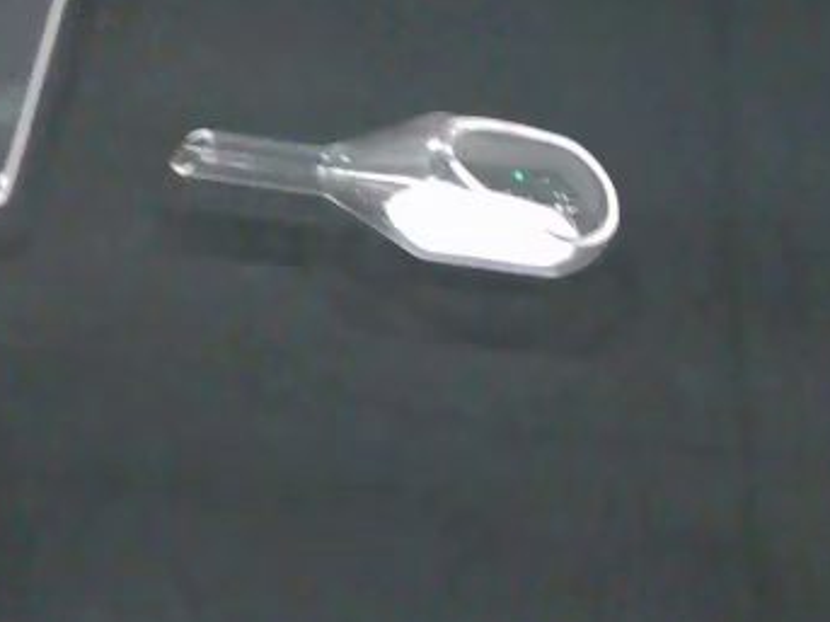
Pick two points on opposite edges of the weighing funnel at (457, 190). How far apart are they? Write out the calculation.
Actual span ≈ 11.1 cm
Edge pixels: (177, 150), (618, 213)
Apparent span = √((618 − 177)² + (213 − 150)²) = 445 px
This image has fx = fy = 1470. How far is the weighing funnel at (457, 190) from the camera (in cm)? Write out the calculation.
Distance = focal length × actual span / apparent span = 1470 × 11.1 / 445 = 36.7 cm
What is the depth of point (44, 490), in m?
0.315
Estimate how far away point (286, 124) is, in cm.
37.9
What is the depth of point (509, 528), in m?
0.325
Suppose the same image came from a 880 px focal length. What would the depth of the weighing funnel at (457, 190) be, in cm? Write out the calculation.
Distance = focal length × actual span / apparent span = 880 × 11.1 / 445 = 22.0 cm
